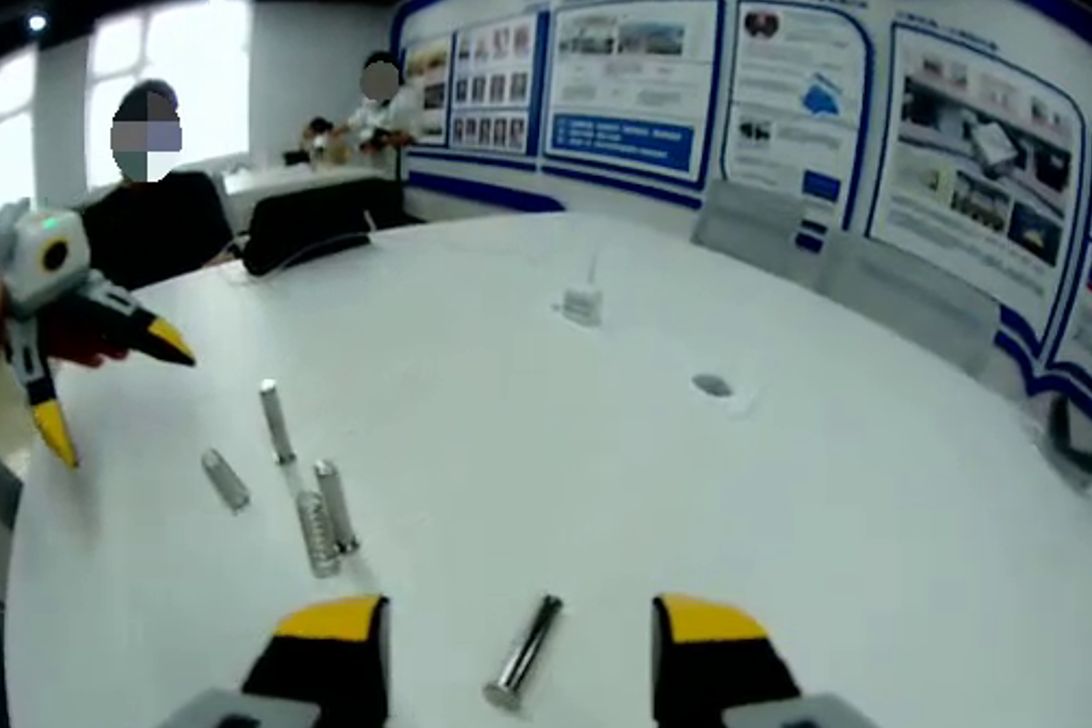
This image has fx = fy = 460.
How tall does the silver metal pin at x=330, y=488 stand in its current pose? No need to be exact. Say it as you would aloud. six centimetres
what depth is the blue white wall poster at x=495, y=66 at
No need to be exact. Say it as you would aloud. two hundred seventy-three centimetres
